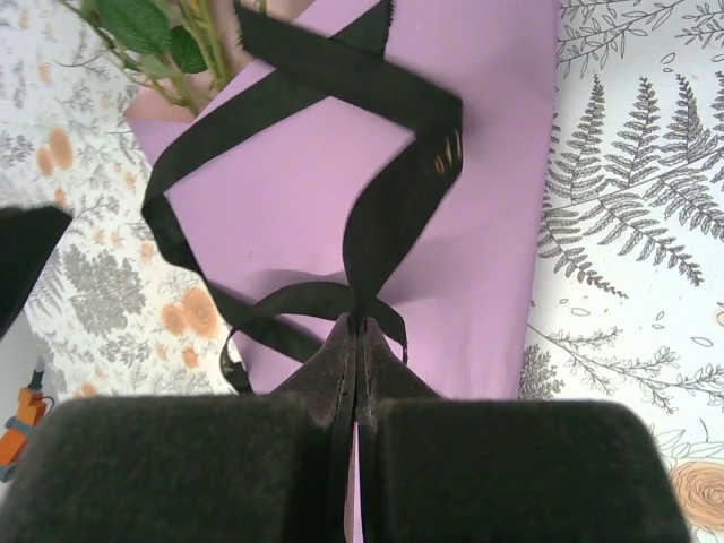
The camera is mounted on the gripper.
pixel [36, 186] depth estimate - 0.476 m.
the thin black fabric ribbon at [390, 216] depth estimate - 0.166 m.
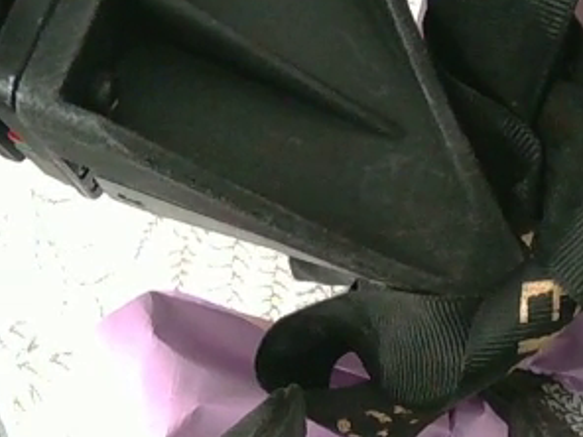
the ribbon at [459, 337] depth estimate - 0.134 m.
pixel [564, 239] depth estimate - 0.127 m.
